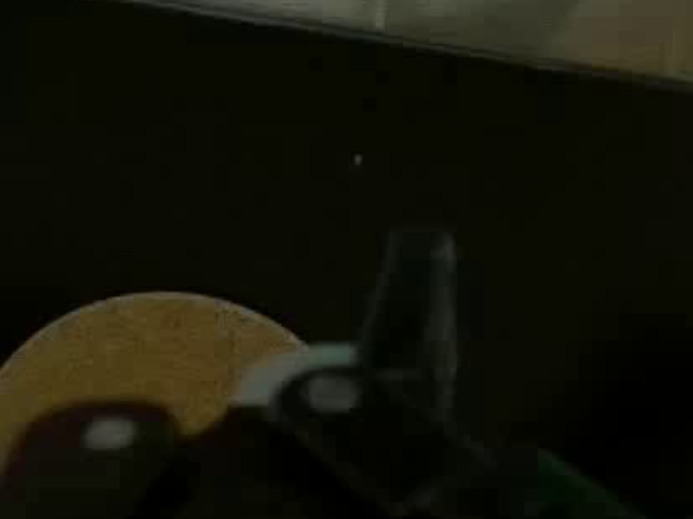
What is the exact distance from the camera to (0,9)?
1.882 ft

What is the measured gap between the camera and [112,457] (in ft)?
0.361

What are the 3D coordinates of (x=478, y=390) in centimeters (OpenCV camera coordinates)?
(6.3, 6.2, 59.2)

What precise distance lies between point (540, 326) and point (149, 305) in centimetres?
18.1

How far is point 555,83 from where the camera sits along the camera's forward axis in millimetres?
551

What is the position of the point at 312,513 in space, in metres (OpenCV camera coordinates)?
(-0.003, 0.023, 0.117)

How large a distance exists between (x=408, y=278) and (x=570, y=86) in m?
0.427

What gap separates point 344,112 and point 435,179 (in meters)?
0.052

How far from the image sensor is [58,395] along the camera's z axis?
61.1 centimetres

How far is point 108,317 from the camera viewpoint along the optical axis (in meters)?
0.600

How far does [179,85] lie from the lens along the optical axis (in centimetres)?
57.2

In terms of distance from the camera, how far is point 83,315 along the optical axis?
60.1 cm

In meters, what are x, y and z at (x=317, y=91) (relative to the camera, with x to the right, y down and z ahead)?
(-0.012, -0.076, 0.566)

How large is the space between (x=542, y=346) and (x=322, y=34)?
0.177 meters

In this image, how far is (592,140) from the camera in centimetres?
55.5

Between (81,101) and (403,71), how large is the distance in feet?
0.476

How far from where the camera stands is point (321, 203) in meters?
0.577

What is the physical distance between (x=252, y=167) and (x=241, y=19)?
0.221 ft
